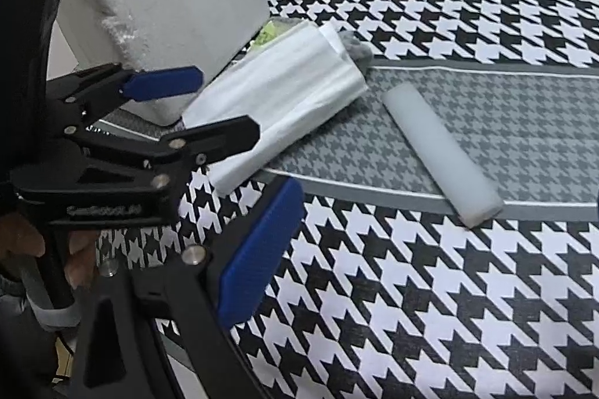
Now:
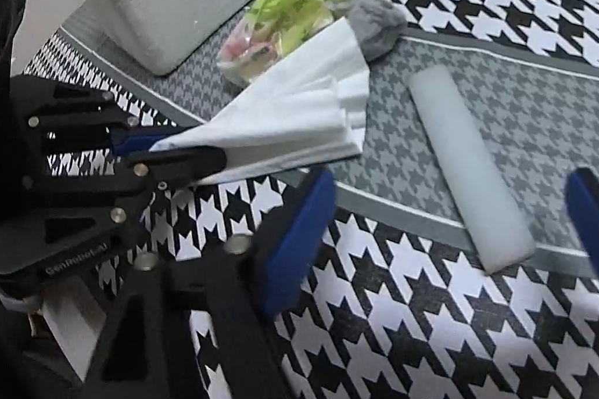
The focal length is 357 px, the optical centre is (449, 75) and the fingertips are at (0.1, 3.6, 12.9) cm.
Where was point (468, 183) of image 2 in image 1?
[442, 165]
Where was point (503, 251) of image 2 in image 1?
[476, 207]
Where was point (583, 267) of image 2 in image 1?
[546, 214]
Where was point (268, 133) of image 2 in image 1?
[275, 141]
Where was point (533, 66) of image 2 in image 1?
[481, 73]
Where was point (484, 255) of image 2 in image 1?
[464, 215]
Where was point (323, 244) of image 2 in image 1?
[334, 230]
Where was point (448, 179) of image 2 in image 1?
[426, 165]
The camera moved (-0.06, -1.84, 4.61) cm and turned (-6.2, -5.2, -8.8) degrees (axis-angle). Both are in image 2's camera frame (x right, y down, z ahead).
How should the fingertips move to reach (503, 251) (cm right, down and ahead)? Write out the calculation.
Same point in image 1: (476, 207)
Lens distortion: too large to triangulate
Depth by eye ≈ 12.1 cm
Right of the camera ≈ 2.0 cm
Down from the camera ≈ 6.6 cm
From the fingertips = (right, down, depth) - fingertips = (2.0, 6.6, 12.1) - (0.1, 3.6, 12.9) = (1.9, 3.0, -0.8) cm
Between the fingers? no
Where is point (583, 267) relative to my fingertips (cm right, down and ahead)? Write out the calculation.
Same point in image 1: (546, 214)
Lens distortion: too large to triangulate
Depth by eye ≈ 12.2 cm
Right of the camera ≈ 5.4 cm
Down from the camera ≈ 7.8 cm
From the fingertips = (right, down, depth) - fingertips = (5.4, 7.8, 12.2) - (0.1, 3.6, 12.9) = (5.3, 4.2, -0.7) cm
Between the fingers? no
